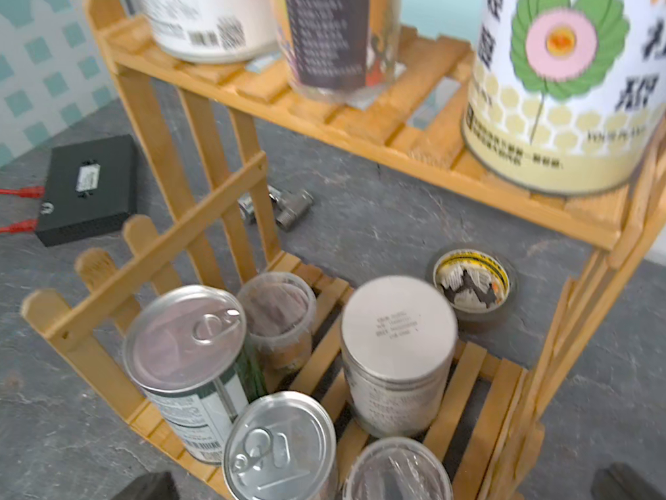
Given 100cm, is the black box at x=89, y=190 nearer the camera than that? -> Yes
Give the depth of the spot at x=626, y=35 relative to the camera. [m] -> Close to 0.117m.
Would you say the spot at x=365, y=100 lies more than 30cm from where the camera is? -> No
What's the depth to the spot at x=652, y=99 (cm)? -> 13.2cm or so.
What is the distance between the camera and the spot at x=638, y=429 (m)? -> 0.369m from the camera.
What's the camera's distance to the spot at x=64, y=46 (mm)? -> 744mm, roughly.
